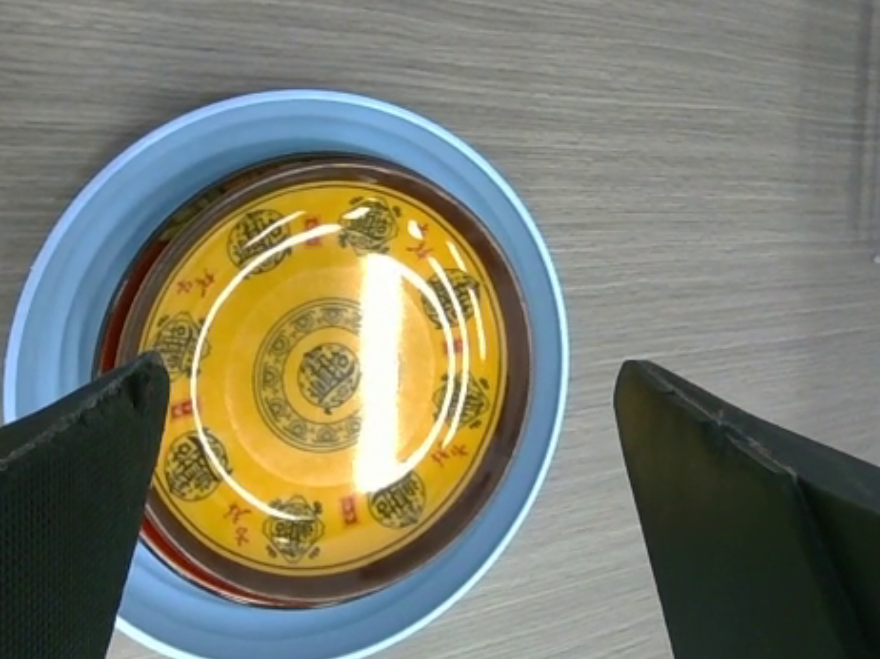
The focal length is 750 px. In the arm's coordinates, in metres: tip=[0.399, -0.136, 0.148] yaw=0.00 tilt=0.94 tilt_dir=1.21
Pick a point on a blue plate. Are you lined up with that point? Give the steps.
Blue plate: at (204, 629)
Spot straight below the gripper: (252, 329)
Gap right in the picture ≈ -0.017 m
Gap up in the picture ≈ -0.098 m
Picture right, in the arm's axes = (cos(yaw), sin(yaw)) = (cos(0.00), sin(0.00)) = (1.000, 0.000)
Picture up, in the arm's axes = (-sin(yaw), cos(yaw)) = (0.000, 1.000)
Move = gap right × picture right + gap up × picture up = -0.017 × (1.000, 0.000) + (-0.098) × (0.000, 1.000) = (-0.017, -0.098) m
Goal = tip + move = (0.399, -0.136) + (-0.017, -0.098) = (0.382, -0.234) m
Length of the move = √((-0.017)² + (-0.098)²) = 0.099 m
Lined up (within 0.02 m)? 0.099 ≥ 0.02, so no
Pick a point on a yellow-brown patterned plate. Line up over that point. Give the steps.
Yellow-brown patterned plate: at (334, 322)
Spot straight below the gripper: (252, 329)
Gap right in the picture ≈ 0.029 m
Gap up in the picture ≈ 0.002 m
Picture right, in the arm's axes = (cos(yaw), sin(yaw)) = (cos(0.00), sin(0.00)) = (1.000, 0.000)
Picture up, in the arm's axes = (-sin(yaw), cos(yaw)) = (0.000, 1.000)
Move = gap right × picture right + gap up × picture up = 0.029 × (1.000, 0.000) + 0.002 × (0.000, 1.000) = (0.029, 0.002) m
Goal = tip + move = (0.399, -0.136) + (0.029, 0.002) = (0.428, -0.134) m
Length of the move = √(0.029² + 0.002²) = 0.029 m
Lined up before the move (within 0.02 m)? 0.029 ≥ 0.02, so no
